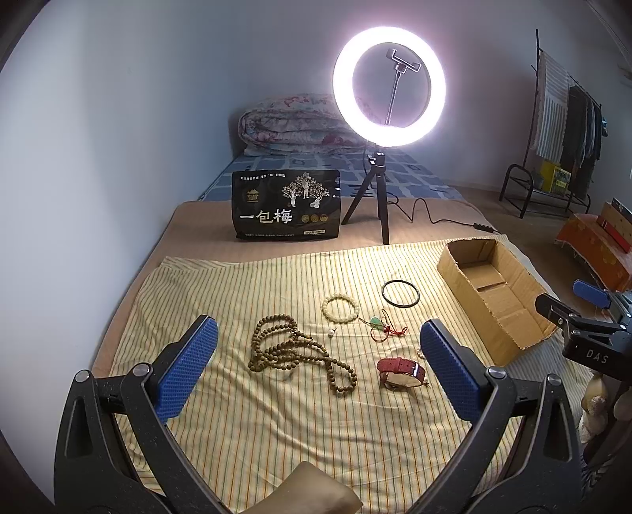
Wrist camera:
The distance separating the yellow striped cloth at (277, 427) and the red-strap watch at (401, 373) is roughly 6.3in.
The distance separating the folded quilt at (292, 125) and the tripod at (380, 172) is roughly 32.1in.
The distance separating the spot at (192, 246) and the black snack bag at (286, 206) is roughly 9.2in.
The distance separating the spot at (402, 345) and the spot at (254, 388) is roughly 8.4in.
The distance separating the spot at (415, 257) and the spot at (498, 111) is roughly 80.1in.
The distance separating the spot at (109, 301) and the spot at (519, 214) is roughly 96.1in.
